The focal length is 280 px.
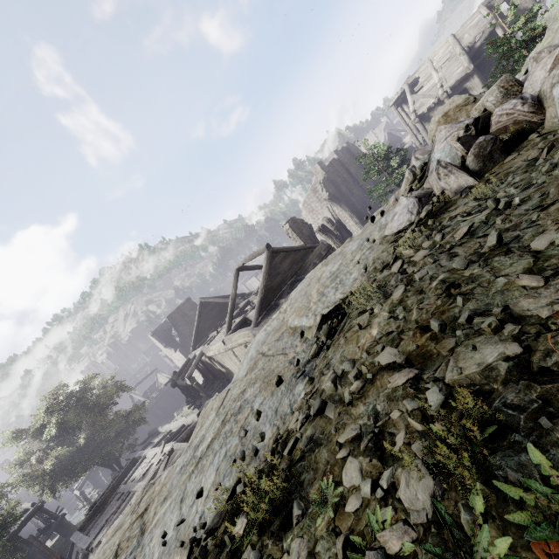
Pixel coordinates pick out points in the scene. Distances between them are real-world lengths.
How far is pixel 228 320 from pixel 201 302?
32.7 feet

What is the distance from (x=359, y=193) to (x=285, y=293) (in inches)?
1031

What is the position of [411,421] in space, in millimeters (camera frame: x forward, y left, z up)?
(1322, -626, -671)

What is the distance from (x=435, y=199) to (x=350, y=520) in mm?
3092

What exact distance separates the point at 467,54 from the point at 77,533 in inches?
1711

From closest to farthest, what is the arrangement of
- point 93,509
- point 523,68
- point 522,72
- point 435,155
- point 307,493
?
point 307,493 → point 435,155 → point 522,72 → point 523,68 → point 93,509

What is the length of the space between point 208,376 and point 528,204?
27.6 m

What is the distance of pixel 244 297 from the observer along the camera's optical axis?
104 ft

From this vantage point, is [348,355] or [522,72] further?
[522,72]

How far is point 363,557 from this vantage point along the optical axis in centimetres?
103

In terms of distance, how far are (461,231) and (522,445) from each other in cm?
171

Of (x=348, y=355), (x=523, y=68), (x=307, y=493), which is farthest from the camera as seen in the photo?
(x=523, y=68)

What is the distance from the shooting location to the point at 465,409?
1127 mm

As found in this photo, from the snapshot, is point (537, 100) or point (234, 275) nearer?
point (537, 100)

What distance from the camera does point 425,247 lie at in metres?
2.70

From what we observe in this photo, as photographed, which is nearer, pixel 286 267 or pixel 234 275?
pixel 286 267

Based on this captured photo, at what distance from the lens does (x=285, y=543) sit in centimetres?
139

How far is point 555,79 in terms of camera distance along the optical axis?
8.72 ft

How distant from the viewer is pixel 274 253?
707 inches

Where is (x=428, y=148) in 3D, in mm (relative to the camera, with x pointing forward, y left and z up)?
(5379, -2866, 2513)

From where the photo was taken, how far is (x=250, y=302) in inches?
1052

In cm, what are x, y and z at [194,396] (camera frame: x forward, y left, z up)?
(2567, 782, -1071)

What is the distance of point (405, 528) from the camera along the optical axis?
3.26 ft
